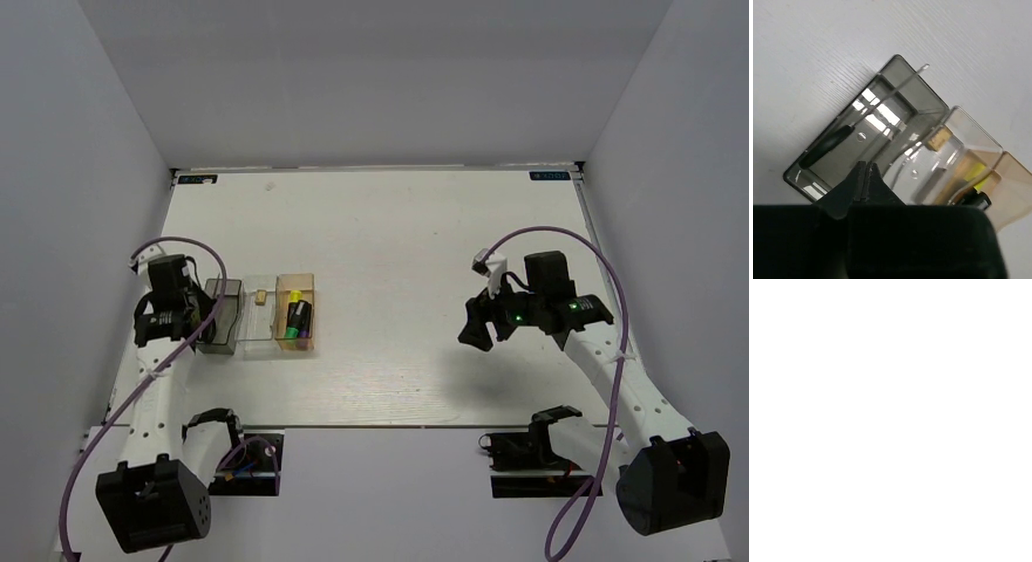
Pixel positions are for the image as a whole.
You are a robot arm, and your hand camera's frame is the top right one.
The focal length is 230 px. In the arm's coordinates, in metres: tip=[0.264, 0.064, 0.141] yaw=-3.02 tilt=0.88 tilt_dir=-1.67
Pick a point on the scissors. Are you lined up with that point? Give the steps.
Scissors: pixel (866, 114)
Going straight down, the gripper lands at: (844, 151)
Error right in the image ≈ 0.028 m
Error up in the image ≈ 0.046 m
Image right, in the arm's axes = (cos(yaw), sin(yaw)) = (cos(-3.02), sin(-3.02)) = (-0.993, -0.121)
Image up, in the arm's axes = (-sin(yaw), cos(yaw)) = (0.121, -0.993)
Move = error right × image right + error up × image up = 0.028 × (-0.993, -0.121) + 0.046 × (0.121, -0.993) = (-0.022, -0.049) m
Target = tip + move = (0.264, 0.064) + (-0.022, -0.049) = (0.242, 0.015) m
Length of the move = √((-0.022)² + (-0.049)²) = 0.054 m
Lined up (within 0.02 m)? 0.054 ≥ 0.02, so no
